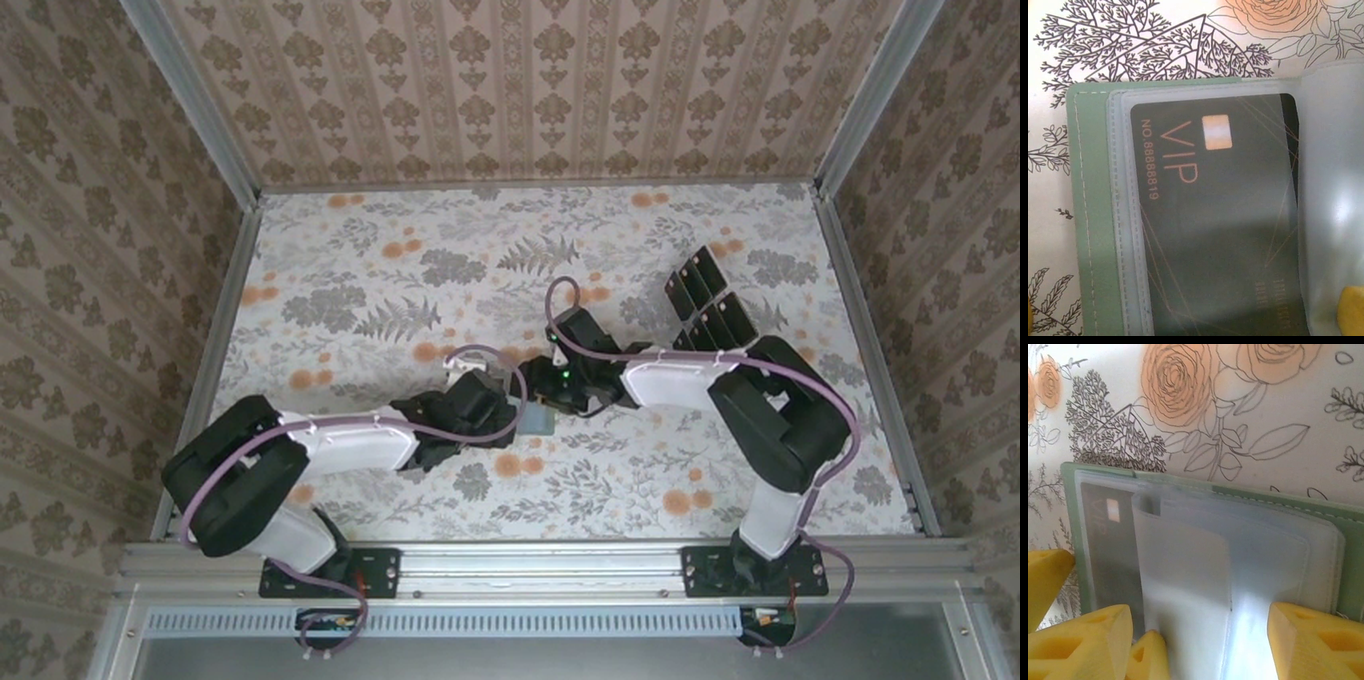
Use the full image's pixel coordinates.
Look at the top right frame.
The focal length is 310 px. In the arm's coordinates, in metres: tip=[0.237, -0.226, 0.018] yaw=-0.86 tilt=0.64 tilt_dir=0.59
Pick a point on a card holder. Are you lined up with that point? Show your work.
Card holder: at (1092, 236)
Where the gripper would land if it went straight down: (1184, 303)
Error right in the picture ≈ -0.028 m
Error up in the picture ≈ 0.020 m
Picture right, in the arm's axes = (cos(yaw), sin(yaw)) = (cos(-0.86), sin(-0.86)) = (0.652, -0.758)
Picture up, in the arm's axes = (-sin(yaw), cos(yaw)) = (0.758, 0.652)
Move = error right × picture right + error up × picture up = -0.028 × (0.652, -0.758) + 0.020 × (0.758, 0.652) = (-0.003, 0.034) m
New position = tip + move = (0.237, -0.226) + (-0.003, 0.034) = (0.234, -0.192) m
Length of the move = √((-0.003)² + 0.034²) = 0.034 m
Lined up (within 0.02 m)? 0.034 ≥ 0.02, so no
